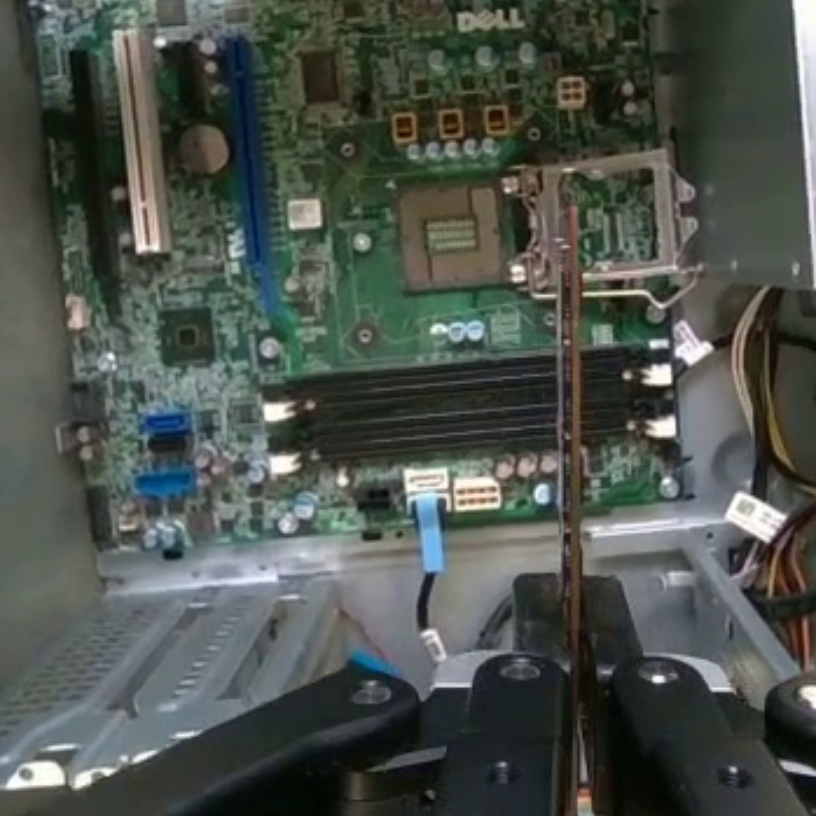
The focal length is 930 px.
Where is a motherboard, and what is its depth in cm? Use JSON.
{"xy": [319, 169], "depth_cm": 37.3}
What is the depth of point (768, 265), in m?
0.272
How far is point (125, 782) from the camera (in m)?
0.088
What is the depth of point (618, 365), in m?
0.374
